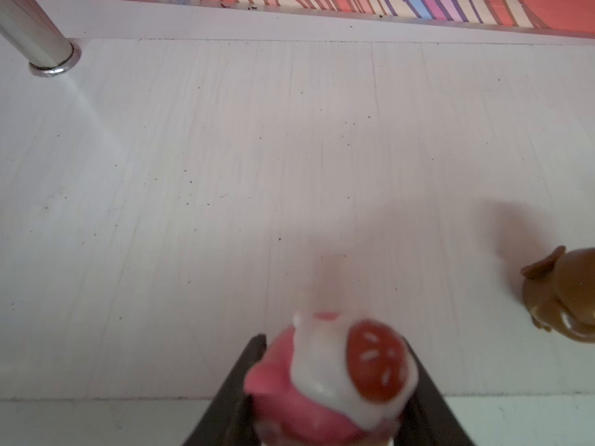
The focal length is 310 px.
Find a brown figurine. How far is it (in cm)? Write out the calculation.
Location: (592, 291)
Endpoints: (587, 342), (592, 248)
Size in the image = sqrt((592 - 587)**2 + (342 - 248)**2) = 94 px
True size ~ 3.3 cm
Distance = focal length * true size / size in the image = 310 * 3.3 / 94 = 10.9 cm
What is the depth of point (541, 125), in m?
0.189
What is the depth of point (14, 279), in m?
0.138
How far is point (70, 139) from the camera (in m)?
0.174
